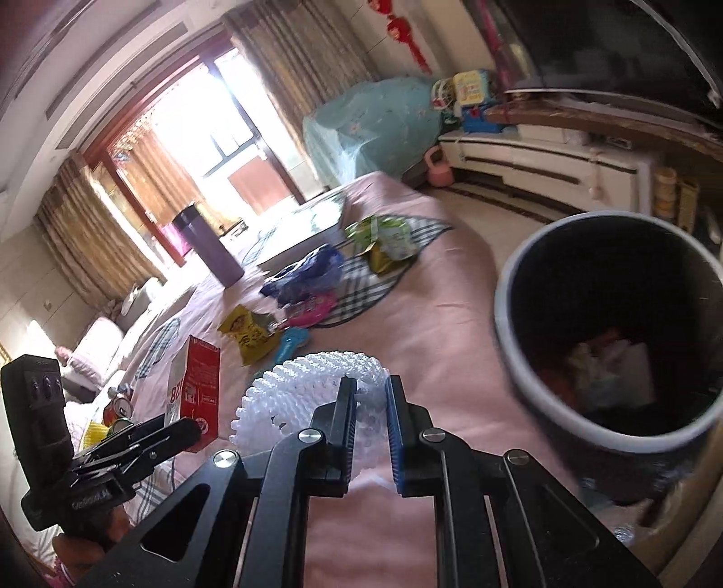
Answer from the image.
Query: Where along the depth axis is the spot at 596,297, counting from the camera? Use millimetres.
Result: Somewhere near 203 mm.
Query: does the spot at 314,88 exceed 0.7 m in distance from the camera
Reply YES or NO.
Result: YES
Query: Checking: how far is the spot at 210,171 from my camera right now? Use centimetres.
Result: I'd say 292.7 cm.
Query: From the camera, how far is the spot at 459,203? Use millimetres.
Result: Roughly 1346 mm from the viewpoint.
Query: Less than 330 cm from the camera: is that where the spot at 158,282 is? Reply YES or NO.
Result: YES
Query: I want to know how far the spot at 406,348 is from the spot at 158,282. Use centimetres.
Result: That's roughly 266.9 cm.
